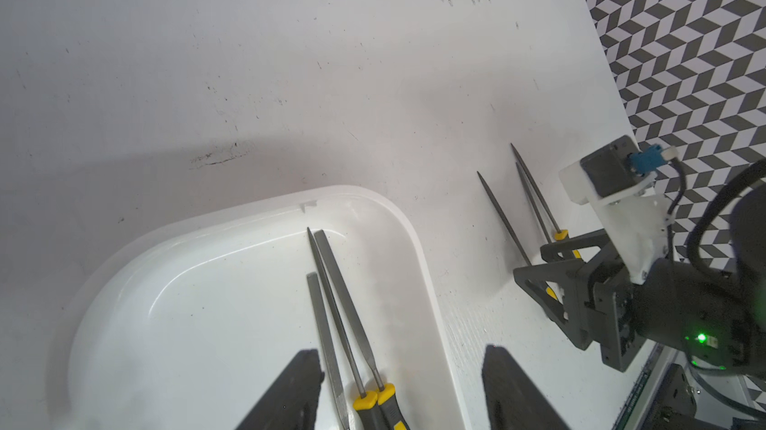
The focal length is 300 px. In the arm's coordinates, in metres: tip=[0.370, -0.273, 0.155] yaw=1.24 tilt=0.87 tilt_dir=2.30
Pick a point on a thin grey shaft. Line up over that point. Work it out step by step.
Thin grey shaft: pixel (326, 252)
Spot straight below the gripper: (277, 301)
Error right in the image ≈ 0.035 m
Error up in the image ≈ 0.031 m
Image right, in the arm's axes = (cos(yaw), sin(yaw)) = (cos(1.24), sin(1.24)) = (0.325, 0.946)
Image up, in the arm's axes = (-sin(yaw), cos(yaw)) = (-0.946, 0.325)
Move = error right · image right + error up · image up = 0.035 · (0.325, 0.946) + 0.031 · (-0.946, 0.325) = (-0.018, 0.043) m
Target = tip + move = (0.370, -0.273) + (-0.018, 0.043) = (0.352, -0.230) m
Distance to move = √((-0.018)² + 0.043²) = 0.047 m
Already lined up (within 0.02 m)? 0.047 ≥ 0.02, so no
